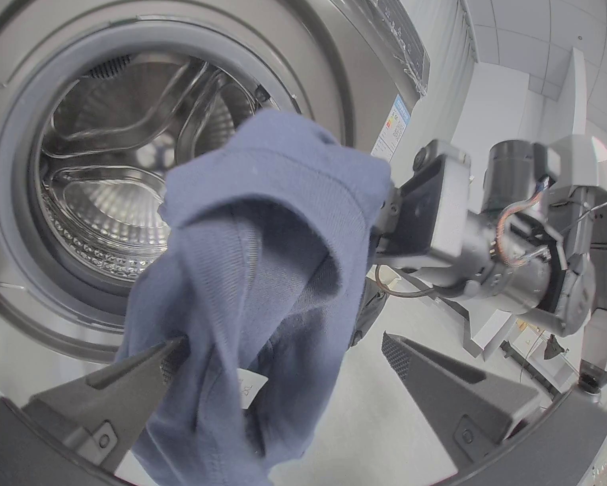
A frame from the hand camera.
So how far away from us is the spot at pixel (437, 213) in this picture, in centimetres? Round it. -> approximately 8 centimetres
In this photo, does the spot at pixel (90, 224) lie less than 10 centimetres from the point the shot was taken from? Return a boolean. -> false
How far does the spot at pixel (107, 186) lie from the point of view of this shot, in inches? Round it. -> approximately 12 inches
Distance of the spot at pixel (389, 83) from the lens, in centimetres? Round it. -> approximately 23 centimetres
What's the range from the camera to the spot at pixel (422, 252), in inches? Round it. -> approximately 3 inches
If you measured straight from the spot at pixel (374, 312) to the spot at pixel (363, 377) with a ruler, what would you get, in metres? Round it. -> approximately 0.28 metres
